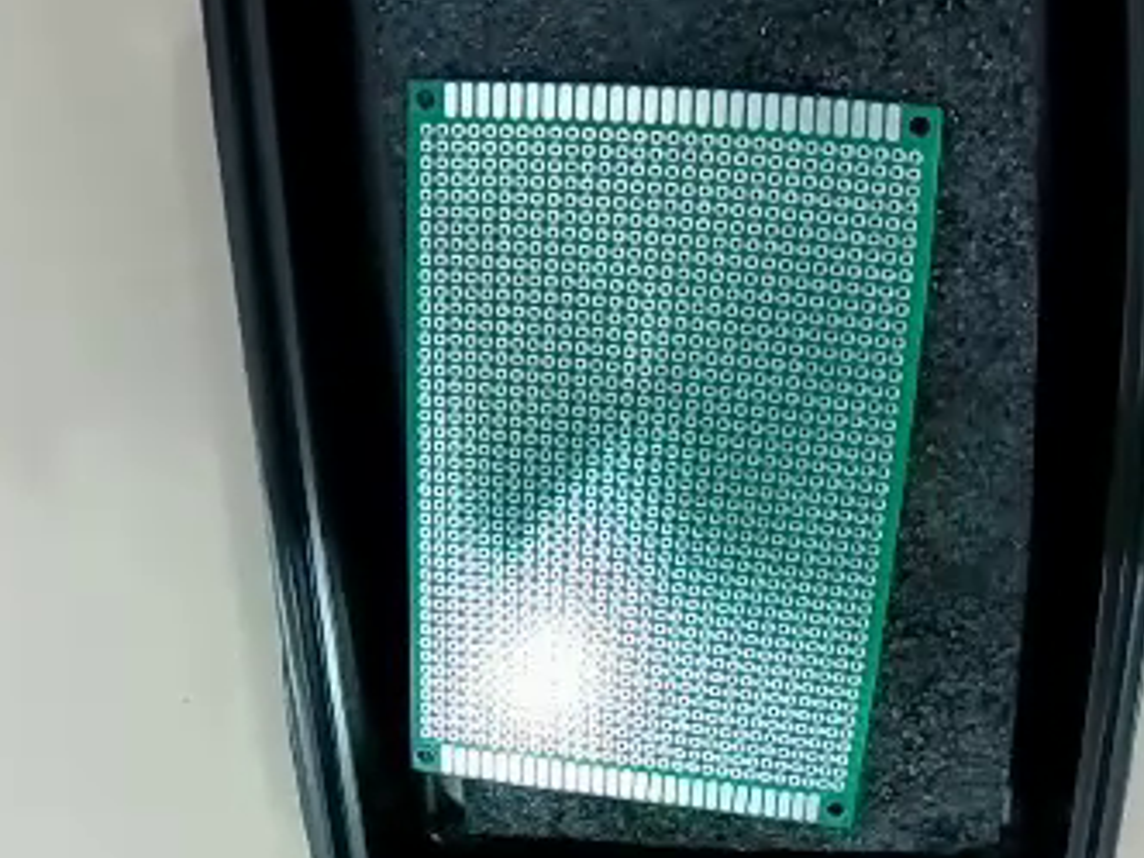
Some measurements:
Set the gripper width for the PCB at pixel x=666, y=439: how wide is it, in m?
0.081
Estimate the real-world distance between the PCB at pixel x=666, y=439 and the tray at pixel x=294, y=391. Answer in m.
0.059
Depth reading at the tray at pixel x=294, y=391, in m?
0.189
